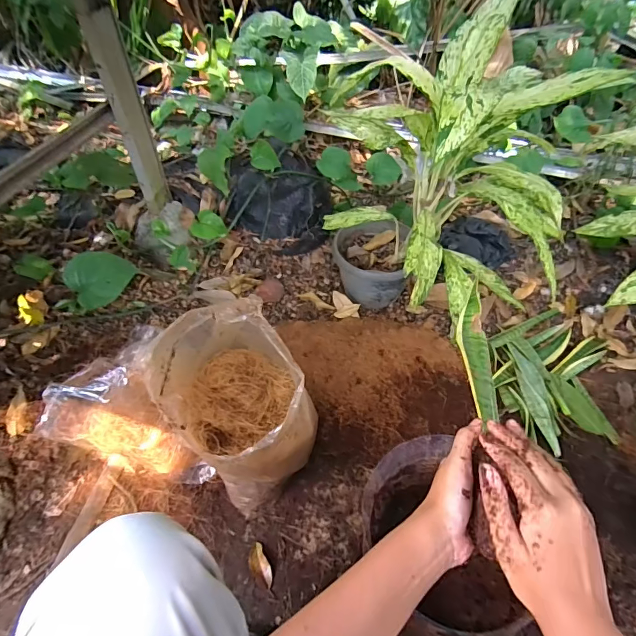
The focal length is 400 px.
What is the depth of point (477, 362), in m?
0.524
